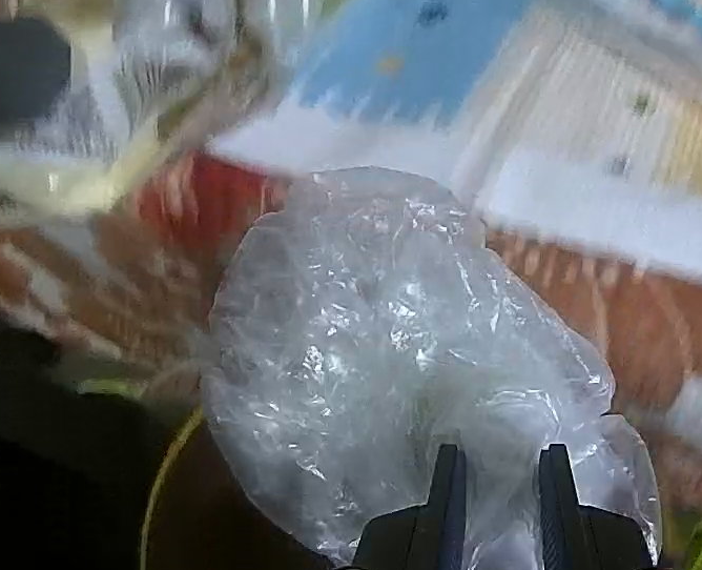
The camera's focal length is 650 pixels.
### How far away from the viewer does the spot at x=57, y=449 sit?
Roughly 35.3 cm.

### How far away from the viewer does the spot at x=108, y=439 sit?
Roughly 40.5 cm.

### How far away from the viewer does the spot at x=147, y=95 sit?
Roughly 9.1 cm.

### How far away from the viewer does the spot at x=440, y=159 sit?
Roughly 30.2 cm.

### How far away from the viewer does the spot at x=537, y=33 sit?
Roughly 34.9 cm.

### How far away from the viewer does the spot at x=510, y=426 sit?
Roughly 12.1 cm.

